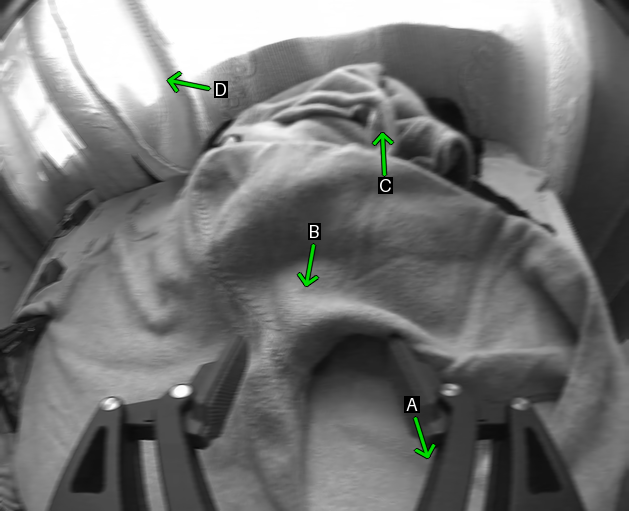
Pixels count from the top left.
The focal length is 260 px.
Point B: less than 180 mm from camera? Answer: Yes.
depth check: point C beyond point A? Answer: Yes.
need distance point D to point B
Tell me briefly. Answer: Close to 323 mm.
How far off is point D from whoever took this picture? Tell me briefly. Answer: 242 mm, roughly.
